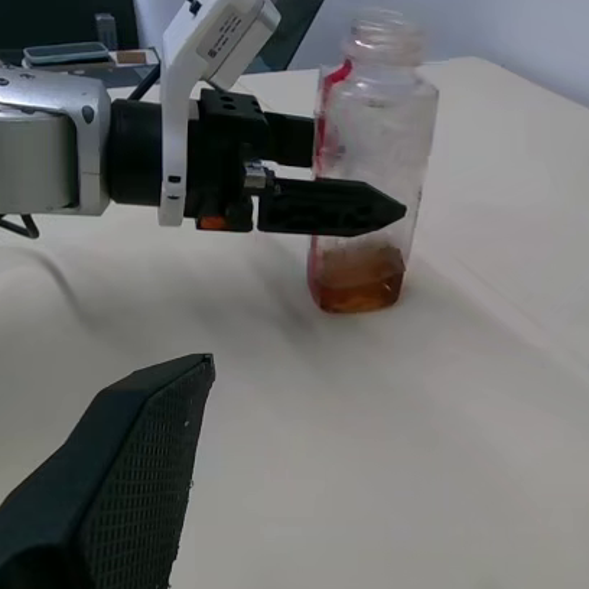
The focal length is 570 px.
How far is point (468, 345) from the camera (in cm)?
32.5
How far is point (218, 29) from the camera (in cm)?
23.9
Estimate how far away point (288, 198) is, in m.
0.28
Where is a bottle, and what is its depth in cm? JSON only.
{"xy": [377, 104], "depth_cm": 27.2}
